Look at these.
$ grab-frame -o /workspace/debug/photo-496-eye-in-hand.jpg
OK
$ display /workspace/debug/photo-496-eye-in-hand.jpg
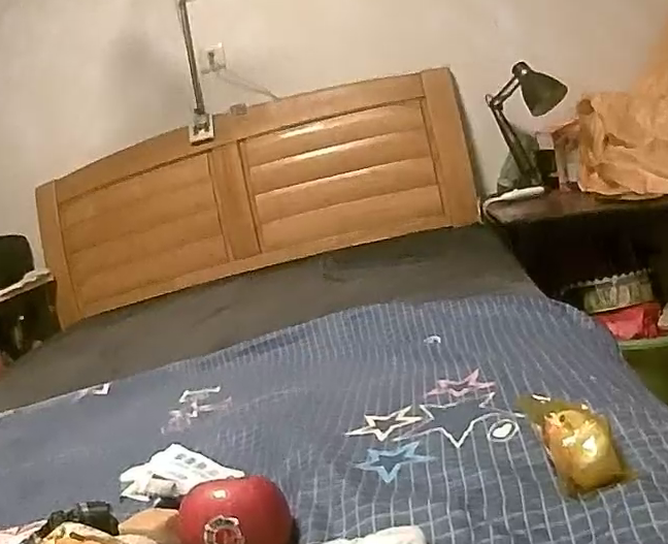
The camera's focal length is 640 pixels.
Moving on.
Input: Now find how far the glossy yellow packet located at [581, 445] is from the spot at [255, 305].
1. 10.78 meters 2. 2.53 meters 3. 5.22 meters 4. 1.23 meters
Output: 4.
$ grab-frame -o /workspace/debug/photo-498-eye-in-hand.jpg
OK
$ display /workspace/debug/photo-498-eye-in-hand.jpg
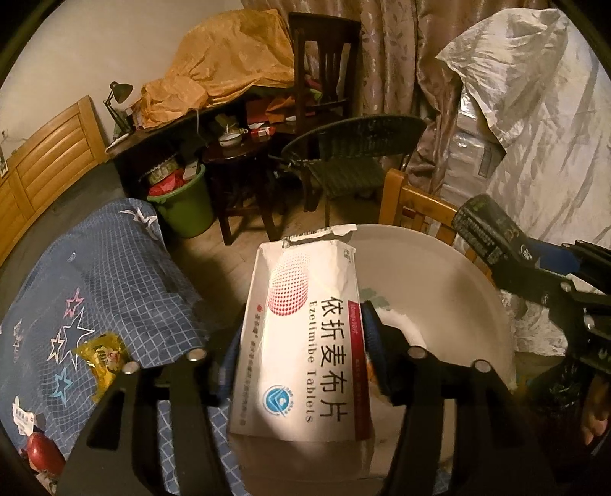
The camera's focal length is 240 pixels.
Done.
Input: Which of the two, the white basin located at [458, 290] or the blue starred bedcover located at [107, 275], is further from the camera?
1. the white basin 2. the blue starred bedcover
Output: 2.
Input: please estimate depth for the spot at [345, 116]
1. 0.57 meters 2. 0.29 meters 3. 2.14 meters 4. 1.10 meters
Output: 4.
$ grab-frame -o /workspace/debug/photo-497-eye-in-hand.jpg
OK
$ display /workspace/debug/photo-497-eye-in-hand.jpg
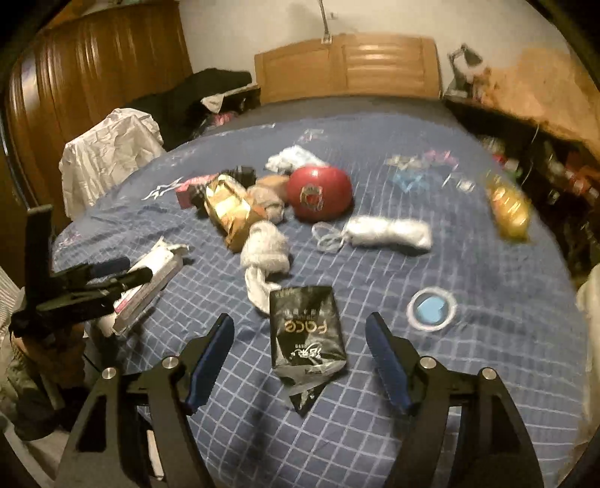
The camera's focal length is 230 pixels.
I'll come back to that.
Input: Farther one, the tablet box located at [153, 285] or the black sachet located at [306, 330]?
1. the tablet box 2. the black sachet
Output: 1.
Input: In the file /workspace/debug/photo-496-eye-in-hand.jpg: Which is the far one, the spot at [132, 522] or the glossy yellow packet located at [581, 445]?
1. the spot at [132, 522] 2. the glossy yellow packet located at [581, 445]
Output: 1.
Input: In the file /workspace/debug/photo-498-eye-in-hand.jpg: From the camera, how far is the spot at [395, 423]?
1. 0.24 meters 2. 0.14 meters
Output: 1.
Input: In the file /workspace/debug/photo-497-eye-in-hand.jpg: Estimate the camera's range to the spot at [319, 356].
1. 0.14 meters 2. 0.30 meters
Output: 1.
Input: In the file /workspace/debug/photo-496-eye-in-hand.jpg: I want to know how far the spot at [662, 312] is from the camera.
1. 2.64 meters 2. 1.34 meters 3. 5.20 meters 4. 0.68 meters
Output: 2.
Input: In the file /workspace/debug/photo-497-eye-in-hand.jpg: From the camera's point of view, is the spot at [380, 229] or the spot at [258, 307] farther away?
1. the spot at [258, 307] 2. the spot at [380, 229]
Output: 2.
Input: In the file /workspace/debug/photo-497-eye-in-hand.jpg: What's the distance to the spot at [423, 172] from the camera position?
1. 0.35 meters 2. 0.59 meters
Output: 1.
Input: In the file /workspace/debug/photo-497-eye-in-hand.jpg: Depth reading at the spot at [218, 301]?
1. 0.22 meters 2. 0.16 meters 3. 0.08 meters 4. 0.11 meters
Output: 1.
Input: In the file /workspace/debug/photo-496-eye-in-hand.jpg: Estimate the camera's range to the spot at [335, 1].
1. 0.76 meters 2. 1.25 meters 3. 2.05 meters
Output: 3.
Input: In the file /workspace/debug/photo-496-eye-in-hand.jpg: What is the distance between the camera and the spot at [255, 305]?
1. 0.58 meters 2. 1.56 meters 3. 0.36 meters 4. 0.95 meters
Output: 2.
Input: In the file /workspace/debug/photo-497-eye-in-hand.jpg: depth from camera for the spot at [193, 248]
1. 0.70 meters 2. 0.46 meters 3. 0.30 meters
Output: 3.
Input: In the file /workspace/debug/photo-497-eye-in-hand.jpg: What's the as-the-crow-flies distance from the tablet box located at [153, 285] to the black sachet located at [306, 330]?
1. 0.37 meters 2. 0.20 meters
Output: 2.
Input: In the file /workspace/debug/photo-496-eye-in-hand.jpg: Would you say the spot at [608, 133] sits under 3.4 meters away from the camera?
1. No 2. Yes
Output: 2.
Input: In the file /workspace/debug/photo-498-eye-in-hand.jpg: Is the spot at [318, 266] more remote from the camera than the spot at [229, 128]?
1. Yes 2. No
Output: 2.
